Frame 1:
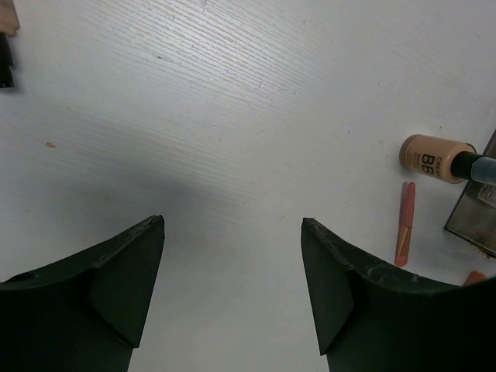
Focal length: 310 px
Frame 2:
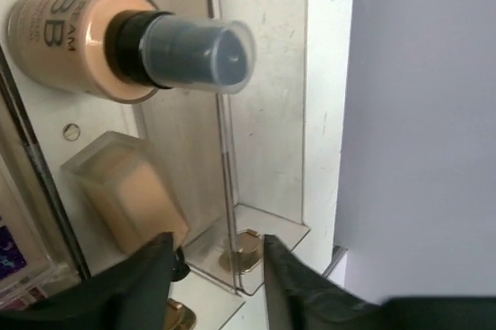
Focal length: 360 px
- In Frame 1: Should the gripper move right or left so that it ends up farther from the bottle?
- Left.
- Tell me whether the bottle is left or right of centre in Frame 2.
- Left.
